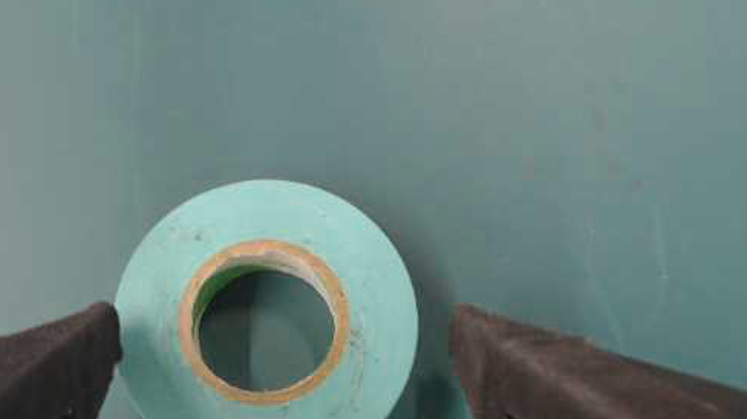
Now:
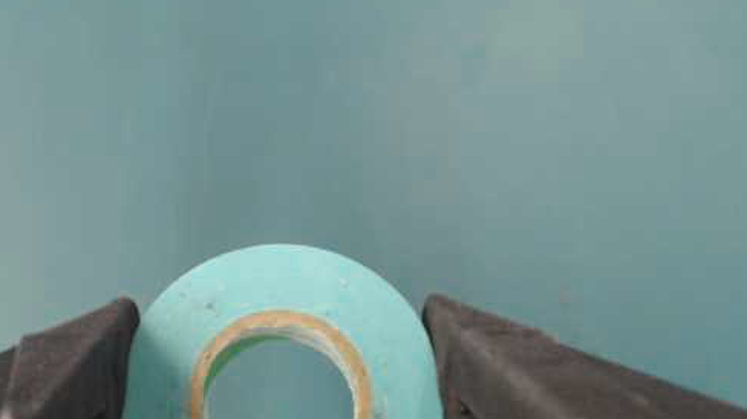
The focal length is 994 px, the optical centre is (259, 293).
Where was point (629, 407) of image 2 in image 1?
on the gripper
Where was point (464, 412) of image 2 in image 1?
on the gripper
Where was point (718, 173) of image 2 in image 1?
out of view
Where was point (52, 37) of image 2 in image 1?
out of view
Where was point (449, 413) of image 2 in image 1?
on the gripper
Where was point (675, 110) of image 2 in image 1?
out of view
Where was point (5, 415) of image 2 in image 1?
on the gripper
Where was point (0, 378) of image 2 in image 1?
on the gripper
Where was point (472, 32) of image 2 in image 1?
out of view
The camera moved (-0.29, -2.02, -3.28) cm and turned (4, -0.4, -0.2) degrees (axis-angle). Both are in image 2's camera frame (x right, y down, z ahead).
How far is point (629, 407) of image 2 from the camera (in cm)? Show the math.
Match in image 1: it moves with the camera, so can't triangulate
Depth by eye ≈ 10.0 cm
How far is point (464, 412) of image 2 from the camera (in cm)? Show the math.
Match in image 1: it moves with the camera, so can't triangulate
Depth by eye ≈ 13.7 cm
